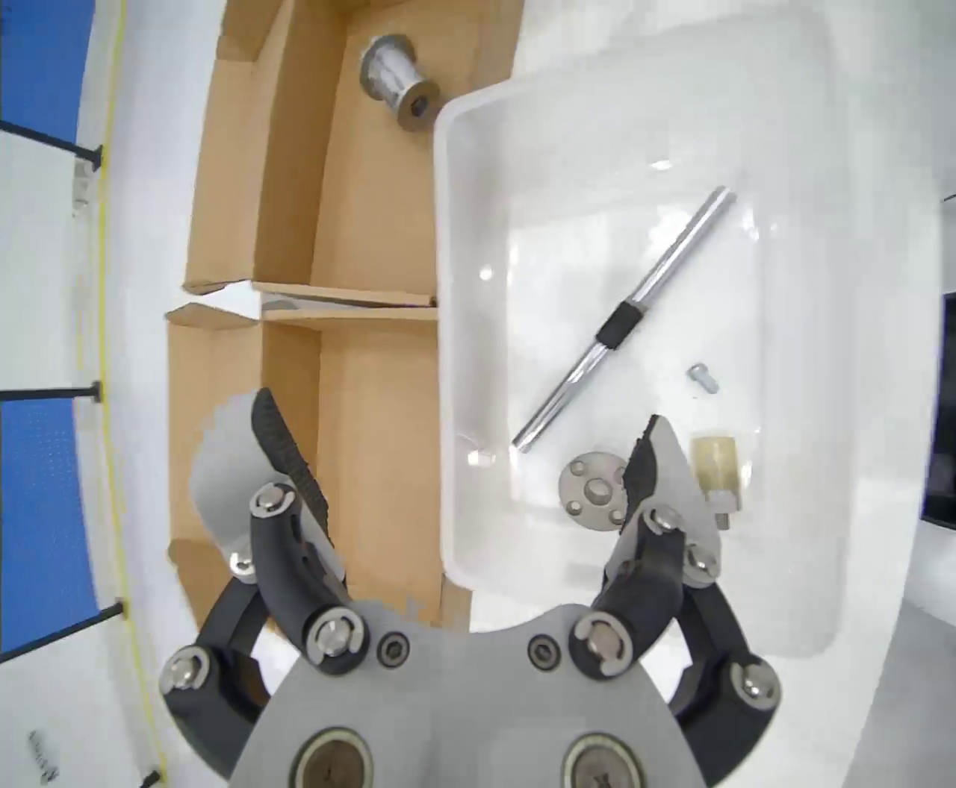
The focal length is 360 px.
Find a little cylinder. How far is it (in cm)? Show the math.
Pixel: (712, 457)
Edges: (710, 436), (726, 529)
Size in the image = sqrt((726 - 710)**2 + (529 - 436)**2) = 94 px
Real size ~ 6.1 cm
Distance = focal length * real size / size in the image = 360 * 6.1 / 94 = 23.4 cm
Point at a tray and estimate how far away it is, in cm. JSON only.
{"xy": [449, 299], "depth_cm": 24.3}
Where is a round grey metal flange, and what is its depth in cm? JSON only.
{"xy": [593, 491], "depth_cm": 24.8}
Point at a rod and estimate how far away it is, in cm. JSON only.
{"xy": [626, 320], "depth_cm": 24.2}
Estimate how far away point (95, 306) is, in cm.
210.8
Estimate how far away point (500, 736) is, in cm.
4.9
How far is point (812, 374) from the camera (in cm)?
21.0
